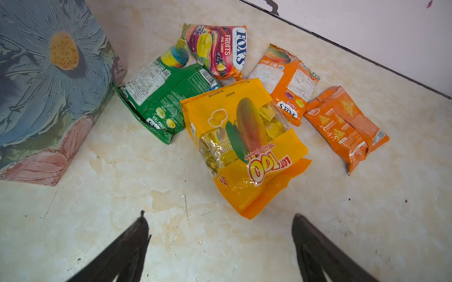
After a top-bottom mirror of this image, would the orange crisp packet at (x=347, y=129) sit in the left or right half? right
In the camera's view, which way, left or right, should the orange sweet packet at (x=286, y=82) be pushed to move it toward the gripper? left
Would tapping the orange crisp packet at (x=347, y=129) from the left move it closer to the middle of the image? no
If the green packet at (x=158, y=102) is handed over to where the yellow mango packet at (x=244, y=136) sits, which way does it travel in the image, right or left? right
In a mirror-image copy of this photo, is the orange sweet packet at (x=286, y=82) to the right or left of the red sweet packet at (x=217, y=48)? left
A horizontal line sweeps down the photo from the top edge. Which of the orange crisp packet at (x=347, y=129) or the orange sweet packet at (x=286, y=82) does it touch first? the orange sweet packet
